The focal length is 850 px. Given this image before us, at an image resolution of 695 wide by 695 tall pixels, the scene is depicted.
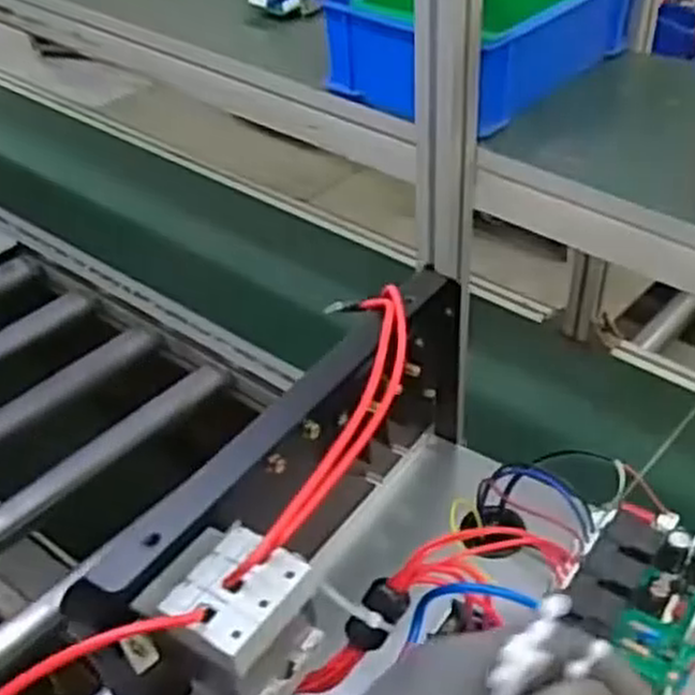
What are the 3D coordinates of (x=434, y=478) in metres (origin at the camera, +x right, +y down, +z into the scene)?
(0.063, 0.095, 0.604)

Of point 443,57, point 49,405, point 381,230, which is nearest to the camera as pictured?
point 443,57

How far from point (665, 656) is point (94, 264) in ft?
4.022

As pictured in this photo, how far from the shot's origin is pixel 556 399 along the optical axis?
1.178 m

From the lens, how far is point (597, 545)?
1.555 ft

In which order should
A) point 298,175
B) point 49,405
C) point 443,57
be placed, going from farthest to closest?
point 298,175 > point 49,405 > point 443,57

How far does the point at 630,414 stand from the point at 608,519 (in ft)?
2.235

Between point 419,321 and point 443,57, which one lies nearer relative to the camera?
point 419,321

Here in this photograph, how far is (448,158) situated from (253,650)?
53.2cm

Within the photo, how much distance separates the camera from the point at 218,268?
1.434 metres

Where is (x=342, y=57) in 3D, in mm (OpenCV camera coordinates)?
(-1, -274, 871)

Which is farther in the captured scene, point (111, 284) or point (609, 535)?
point (111, 284)

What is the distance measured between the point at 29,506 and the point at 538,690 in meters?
0.913

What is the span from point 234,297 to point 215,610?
107.9 centimetres

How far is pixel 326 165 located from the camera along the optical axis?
1467mm

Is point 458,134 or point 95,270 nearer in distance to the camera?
point 458,134

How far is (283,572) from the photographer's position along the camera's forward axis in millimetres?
373

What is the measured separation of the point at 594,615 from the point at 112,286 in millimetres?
1126

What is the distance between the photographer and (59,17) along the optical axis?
3.958 feet

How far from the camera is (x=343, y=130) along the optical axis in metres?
0.952

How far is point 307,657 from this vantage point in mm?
404

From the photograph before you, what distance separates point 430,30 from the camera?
28.56 inches

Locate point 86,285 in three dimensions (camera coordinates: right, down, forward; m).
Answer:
(-0.409, -0.091, 1.430)
